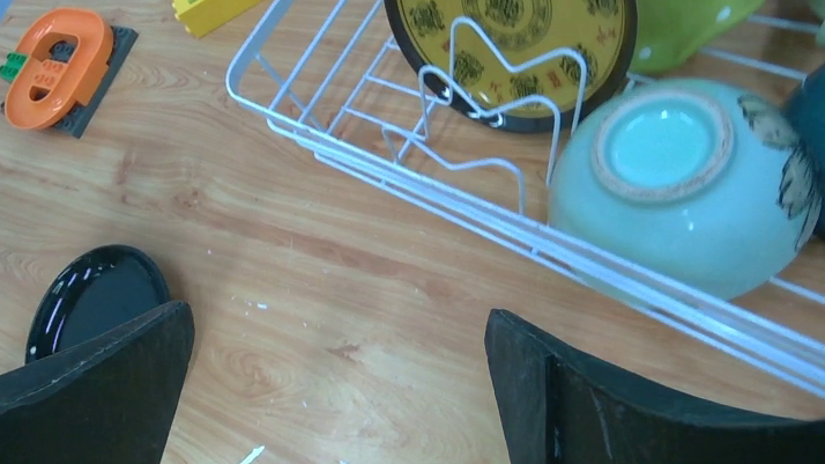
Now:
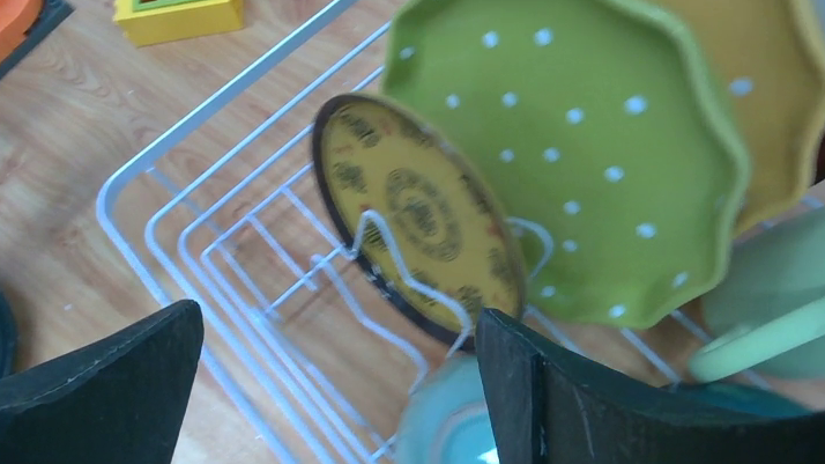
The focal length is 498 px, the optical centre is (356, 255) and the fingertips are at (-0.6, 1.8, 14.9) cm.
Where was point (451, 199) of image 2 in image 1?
out of view
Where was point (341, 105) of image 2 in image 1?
out of view
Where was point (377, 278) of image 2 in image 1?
[479, 112]
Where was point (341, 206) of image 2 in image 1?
[426, 55]
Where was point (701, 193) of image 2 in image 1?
out of view
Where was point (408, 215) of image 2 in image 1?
[491, 19]
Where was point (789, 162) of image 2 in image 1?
out of view
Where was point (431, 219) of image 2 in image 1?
out of view
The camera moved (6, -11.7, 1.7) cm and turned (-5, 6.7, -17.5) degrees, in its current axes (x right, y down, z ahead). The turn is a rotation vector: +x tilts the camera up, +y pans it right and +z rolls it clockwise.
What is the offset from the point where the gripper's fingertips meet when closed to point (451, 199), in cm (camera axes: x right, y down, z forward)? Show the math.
Match in image 1: out of view, so can't triangulate
Estimated depth ≈ 22.6 cm
Right of the camera = (x - centre x) · depth / focal length = (451 - 356) · 22.6 / 498 = 4.3 cm
Down from the camera = (y - centre y) · depth / focal length = (199 - 255) · 22.6 / 498 = -2.5 cm
Offset = (right, down, depth) - fingertips = (4.3, -2.5, 22.6) - (-0.6, 1.8, 14.9) = (4.9, -4.3, 7.7) cm
Is that point where the fingertips would close? no
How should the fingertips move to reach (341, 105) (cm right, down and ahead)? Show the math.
Match in image 1: out of view, so can't triangulate
Estimated depth ≈ 23.6 cm
Right of the camera = (x - centre x) · depth / focal length = (341 - 356) · 23.6 / 498 = -0.7 cm
Down from the camera = (y - centre y) · depth / focal length = (105 - 255) · 23.6 / 498 = -7.1 cm
Offset = (right, down, depth) - fingertips = (-0.7, -7.1, 23.6) - (-0.6, 1.8, 14.9) = (-0.1, -8.9, 8.7) cm
Is that point where the fingertips would close? no
